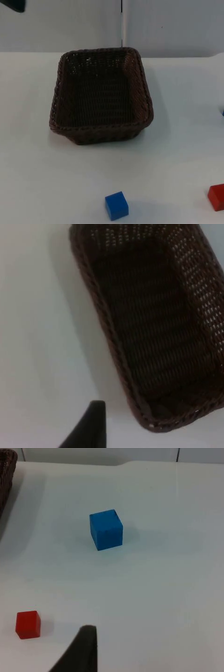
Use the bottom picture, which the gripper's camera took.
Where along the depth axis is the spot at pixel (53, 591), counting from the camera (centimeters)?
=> 47.1
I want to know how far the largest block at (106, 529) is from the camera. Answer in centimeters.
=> 49.6
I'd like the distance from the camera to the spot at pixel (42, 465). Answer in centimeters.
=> 73.2
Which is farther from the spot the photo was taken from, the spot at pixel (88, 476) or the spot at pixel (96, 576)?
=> spot at pixel (88, 476)
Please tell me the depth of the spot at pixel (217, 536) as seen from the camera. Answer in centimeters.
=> 55.3
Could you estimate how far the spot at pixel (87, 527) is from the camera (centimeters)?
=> 57.6
